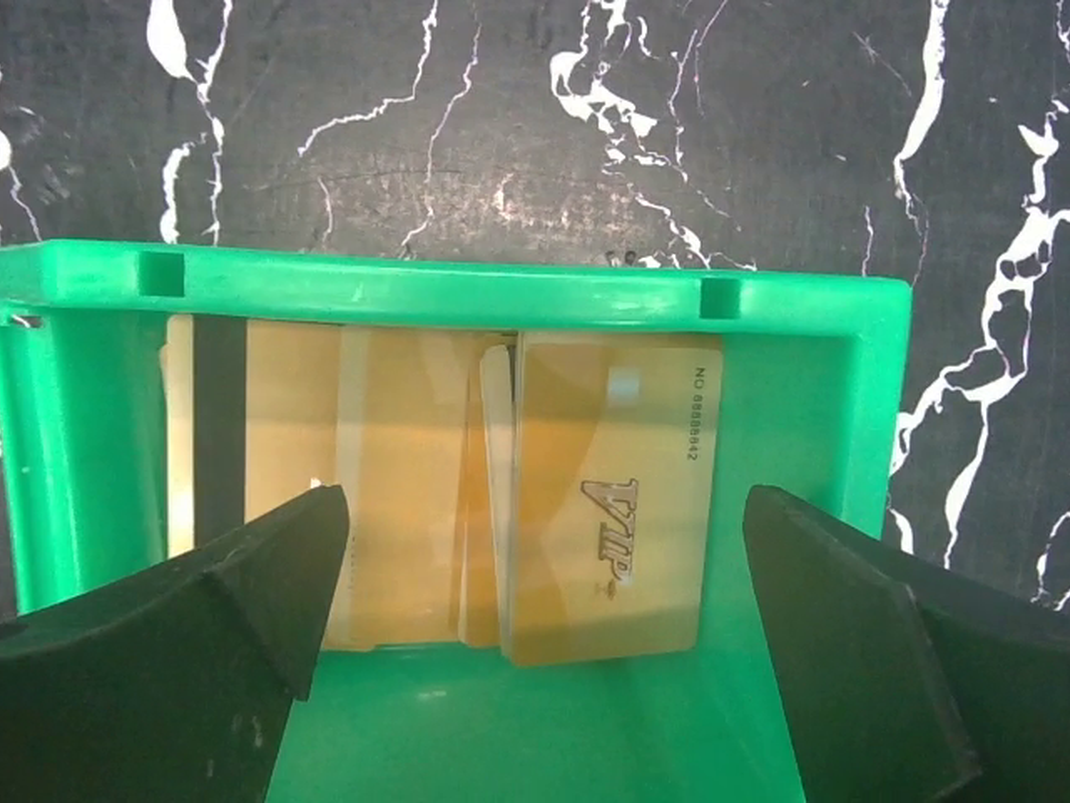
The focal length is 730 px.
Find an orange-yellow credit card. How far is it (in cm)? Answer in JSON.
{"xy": [617, 392], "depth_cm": 18.5}
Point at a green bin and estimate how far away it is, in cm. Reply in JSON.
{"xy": [430, 723], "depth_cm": 17.3}
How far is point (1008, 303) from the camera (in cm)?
21.2
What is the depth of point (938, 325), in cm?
21.1
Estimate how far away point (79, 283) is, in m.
0.109
